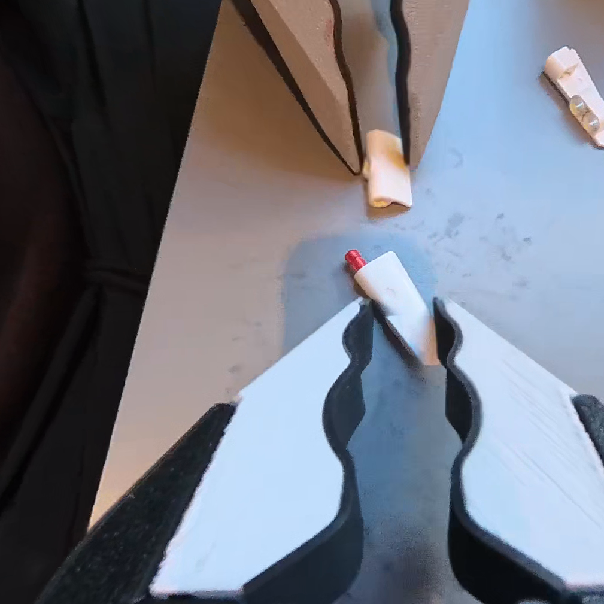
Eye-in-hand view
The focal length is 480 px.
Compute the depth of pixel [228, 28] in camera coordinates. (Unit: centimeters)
19.1 cm.
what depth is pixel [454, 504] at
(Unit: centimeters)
6.9 cm.
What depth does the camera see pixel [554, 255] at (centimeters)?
15.3 cm.
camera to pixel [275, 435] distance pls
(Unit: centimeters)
8.8 cm.
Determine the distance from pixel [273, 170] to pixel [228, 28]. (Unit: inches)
2.2 in.
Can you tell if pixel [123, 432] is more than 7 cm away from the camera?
Yes.
